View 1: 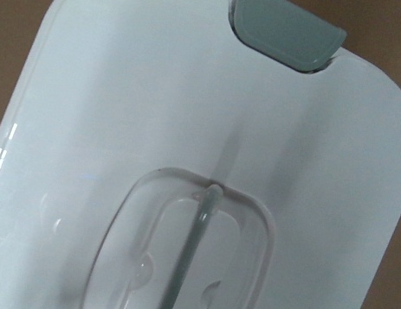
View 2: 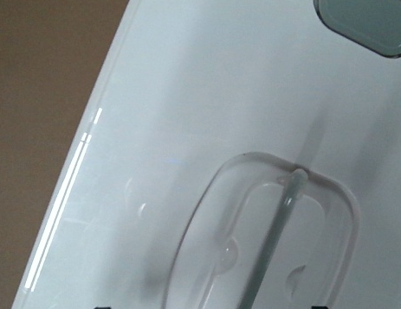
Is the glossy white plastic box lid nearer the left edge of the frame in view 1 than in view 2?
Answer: yes
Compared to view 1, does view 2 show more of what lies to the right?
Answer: no
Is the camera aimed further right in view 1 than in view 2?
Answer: yes
